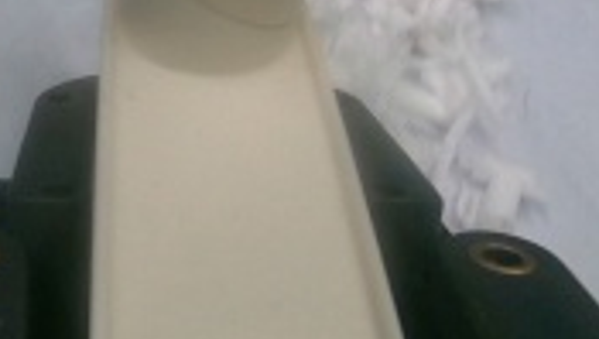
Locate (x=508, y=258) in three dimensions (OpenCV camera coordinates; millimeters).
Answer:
(20, 9, 80)

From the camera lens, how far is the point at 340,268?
0.079 meters

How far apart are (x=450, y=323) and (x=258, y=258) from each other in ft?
0.062

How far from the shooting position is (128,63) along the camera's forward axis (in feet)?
0.304

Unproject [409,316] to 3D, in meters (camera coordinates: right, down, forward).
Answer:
(0.010, 0.015, 0.080)

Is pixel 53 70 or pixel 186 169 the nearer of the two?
pixel 186 169

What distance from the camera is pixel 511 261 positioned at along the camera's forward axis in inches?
3.14

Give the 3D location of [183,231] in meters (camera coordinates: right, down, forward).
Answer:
(-0.012, 0.007, 0.079)

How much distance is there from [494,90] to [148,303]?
6.98 inches

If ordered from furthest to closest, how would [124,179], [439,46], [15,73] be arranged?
[439,46] > [15,73] > [124,179]

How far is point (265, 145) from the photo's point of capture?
0.089m

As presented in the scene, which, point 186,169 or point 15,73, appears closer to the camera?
point 186,169

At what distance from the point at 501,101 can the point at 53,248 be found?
17.7 centimetres

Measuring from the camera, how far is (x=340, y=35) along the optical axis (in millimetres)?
225

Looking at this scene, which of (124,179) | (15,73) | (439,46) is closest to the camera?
(124,179)

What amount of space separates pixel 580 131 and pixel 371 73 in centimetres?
6.1

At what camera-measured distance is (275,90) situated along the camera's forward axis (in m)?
0.095

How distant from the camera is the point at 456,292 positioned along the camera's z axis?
0.243 feet

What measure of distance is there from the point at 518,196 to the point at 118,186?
0.500 feet

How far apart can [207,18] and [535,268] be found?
4.8cm

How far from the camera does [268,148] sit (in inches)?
3.48

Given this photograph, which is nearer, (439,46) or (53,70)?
(53,70)

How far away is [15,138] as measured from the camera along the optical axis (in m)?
0.178
